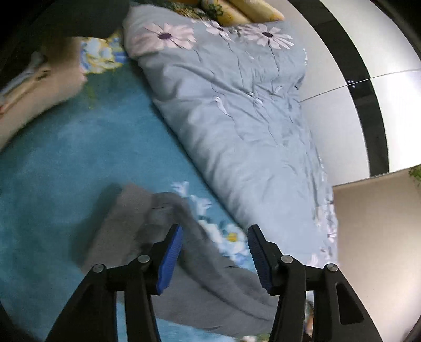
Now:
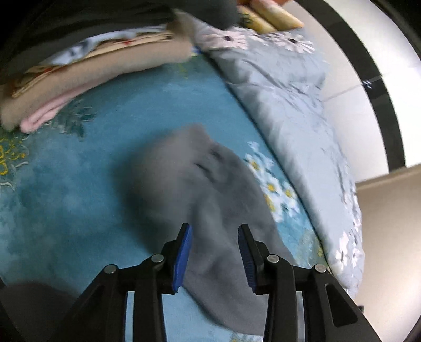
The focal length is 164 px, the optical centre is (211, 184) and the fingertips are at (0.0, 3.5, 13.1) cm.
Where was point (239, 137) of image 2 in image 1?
[159, 178]
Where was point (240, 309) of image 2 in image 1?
out of view
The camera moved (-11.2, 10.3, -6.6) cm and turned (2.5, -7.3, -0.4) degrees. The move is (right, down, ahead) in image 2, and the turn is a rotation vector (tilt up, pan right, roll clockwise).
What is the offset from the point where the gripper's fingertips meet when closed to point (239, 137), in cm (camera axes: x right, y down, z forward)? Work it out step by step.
In image 1: (159, 178)
Lens distortion: small
Without the rotation = (159, 178) rotated by (-2.5, 7.3, 0.4) degrees = (181, 185)
Disparity in x = 181 − 239 = -58 px
Pixels from centre = 181 − 211 = -30 px
Depth = (focal length × move right − pixels from centre × move ahead) ÷ disparity = (164 × (-11.2) − (-30) × (-6.6)) ÷ (-58) = (-1836.8 − 198) ÷ (-58) = -2034.8 ÷ (-58) = 35.1 cm
Right of the camera ≈ 6.1 cm
Down from the camera ≈ -10.5 cm
Offset = (right, down, depth) − fingertips = (6.1, -10.5, 35.1) − (0.0, 3.5, 13.1) = (6.1, -14.0, 22.0) cm
Is that point where the fingertips would close? no
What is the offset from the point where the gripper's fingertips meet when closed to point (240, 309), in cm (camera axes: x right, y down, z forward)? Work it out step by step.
In image 1: out of view, so can't triangulate
Depth ≈ 19.9 cm
Right of the camera ≈ 4.5 cm
Down from the camera ≈ 19.7 cm
Offset = (right, down, depth) − fingertips = (4.5, 19.7, 19.9) − (0.0, 3.5, 13.1) = (4.5, 16.2, 6.8) cm
Is that point where the fingertips would close? no
